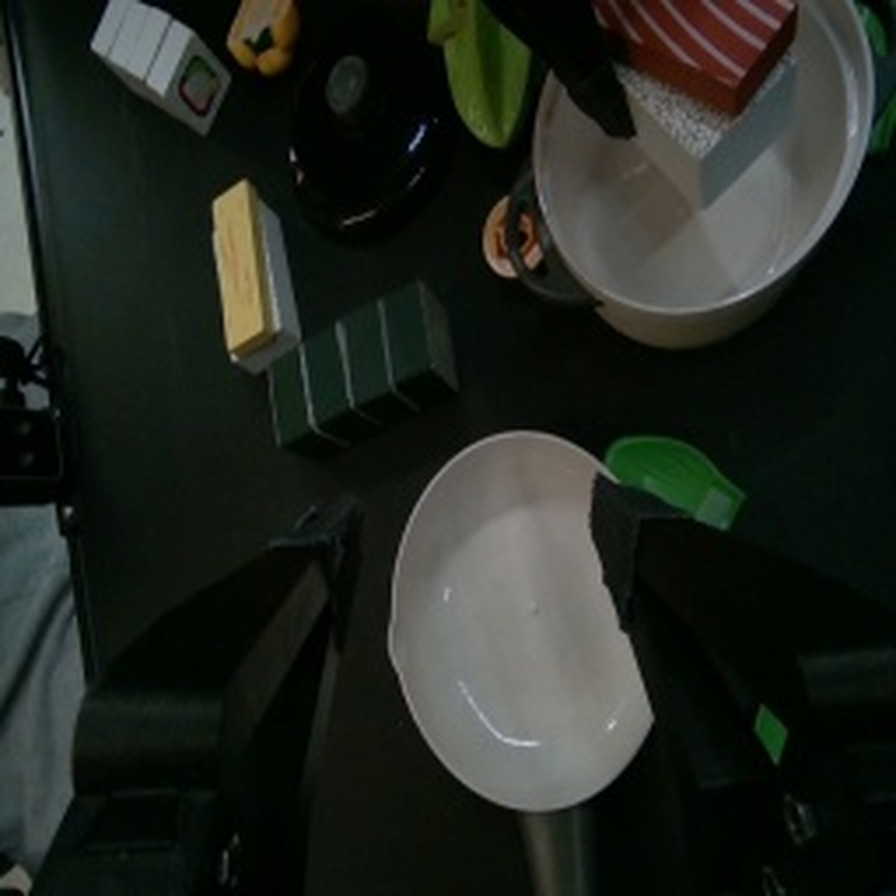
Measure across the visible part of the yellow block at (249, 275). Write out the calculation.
Physical span ≈ 4.0 cm
Opposite edges: (217, 280), (287, 271)
Span in the image = √((287 − 217)² + (280 − 271)²) = 71 px
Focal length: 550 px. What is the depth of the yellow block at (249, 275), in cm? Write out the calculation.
Depth = focal length × physical span / span in the image = 550 × 4.0 / 71 = 31.0 cm
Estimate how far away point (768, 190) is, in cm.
24.6
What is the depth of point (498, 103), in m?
0.279
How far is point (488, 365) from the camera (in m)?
0.287
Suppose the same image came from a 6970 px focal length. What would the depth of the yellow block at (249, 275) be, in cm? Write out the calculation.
Depth = focal length × physical span / span in the image = 6970 × 4.0 / 71 = 392.7 cm
